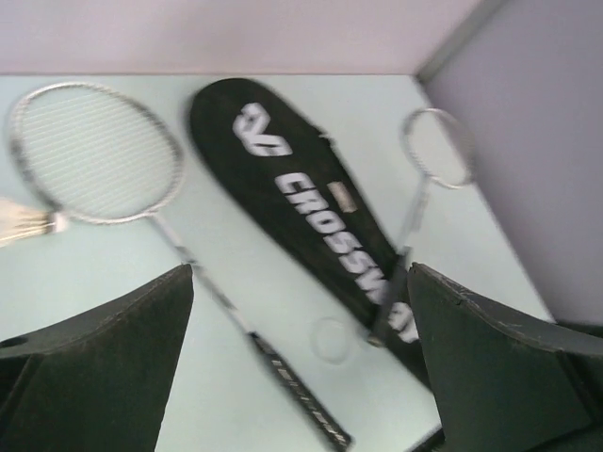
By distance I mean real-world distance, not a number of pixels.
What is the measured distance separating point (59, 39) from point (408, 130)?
672 millimetres

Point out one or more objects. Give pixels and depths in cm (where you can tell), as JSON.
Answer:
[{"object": "small clear round disc", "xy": [330, 340]}, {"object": "black CROSSWAY bag", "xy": [311, 198], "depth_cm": 64.2}]

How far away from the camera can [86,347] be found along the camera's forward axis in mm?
76

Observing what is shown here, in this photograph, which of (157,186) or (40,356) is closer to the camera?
(40,356)

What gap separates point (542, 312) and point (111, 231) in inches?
33.94

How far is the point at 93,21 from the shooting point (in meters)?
0.501

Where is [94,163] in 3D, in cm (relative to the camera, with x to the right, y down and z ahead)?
(-29.4, -9.2, 51.2)

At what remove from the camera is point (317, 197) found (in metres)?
0.649

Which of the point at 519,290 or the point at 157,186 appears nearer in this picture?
the point at 157,186

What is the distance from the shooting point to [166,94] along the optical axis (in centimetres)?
61.0

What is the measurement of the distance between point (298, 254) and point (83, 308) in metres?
0.300

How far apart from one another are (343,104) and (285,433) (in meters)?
0.631

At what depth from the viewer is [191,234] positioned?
1.743 ft

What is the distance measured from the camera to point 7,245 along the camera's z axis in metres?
0.429

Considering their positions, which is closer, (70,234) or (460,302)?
(460,302)

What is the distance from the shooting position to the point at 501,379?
0.080m

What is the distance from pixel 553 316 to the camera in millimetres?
834

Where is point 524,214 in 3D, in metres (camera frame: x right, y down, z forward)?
(0.508, -0.034, 0.845)
